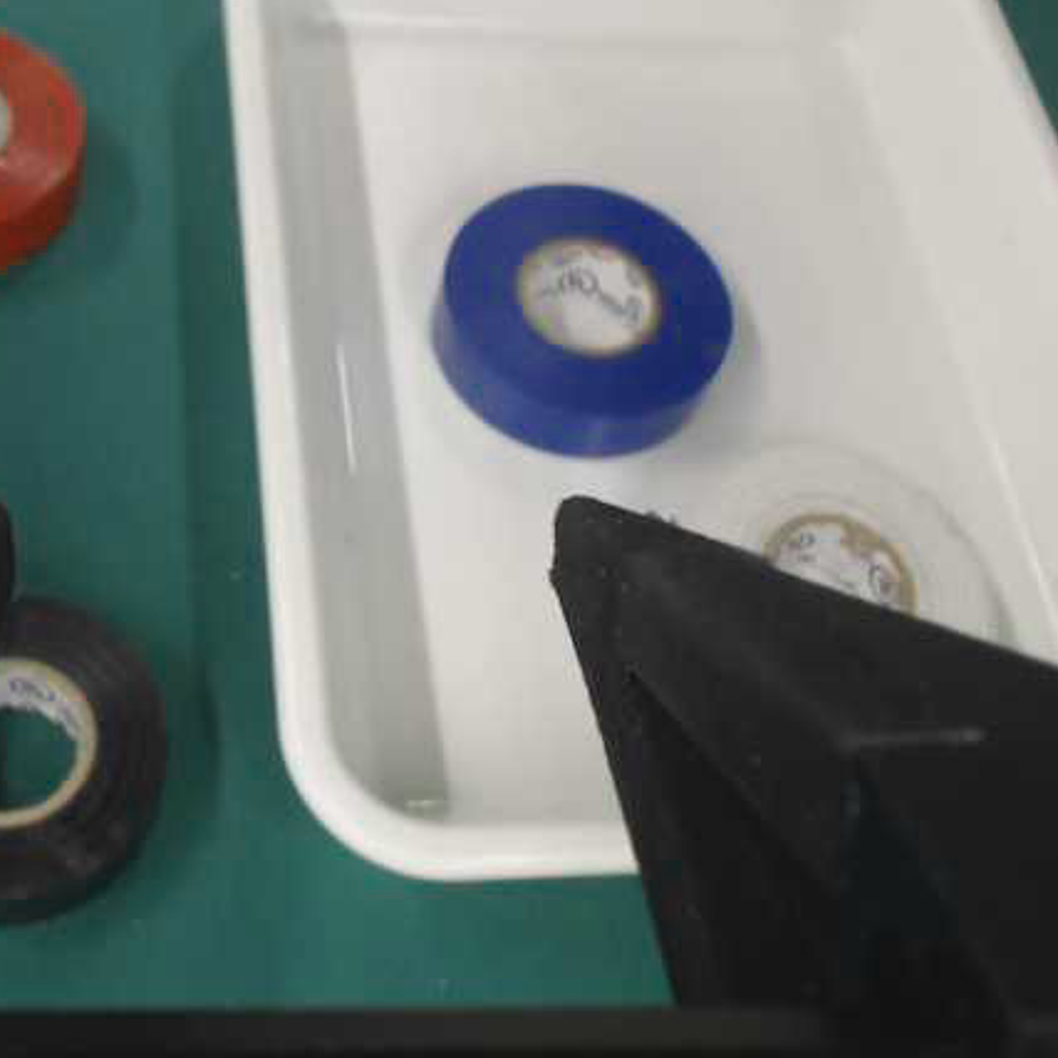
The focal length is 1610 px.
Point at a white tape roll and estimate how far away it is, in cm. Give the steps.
Position in the image: (823, 511)
Edge pixels: (726, 478), (987, 572)
Size in the image = sqrt((987 - 726)**2 + (572 - 478)**2) = 277 px
Actual size ~ 6.3 cm
Distance from the camera = focal length * actual size / size in the image = 1610 * 6.3 / 277 = 36.6 cm
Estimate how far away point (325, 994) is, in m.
0.319
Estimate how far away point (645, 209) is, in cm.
41.2
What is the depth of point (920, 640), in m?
0.107
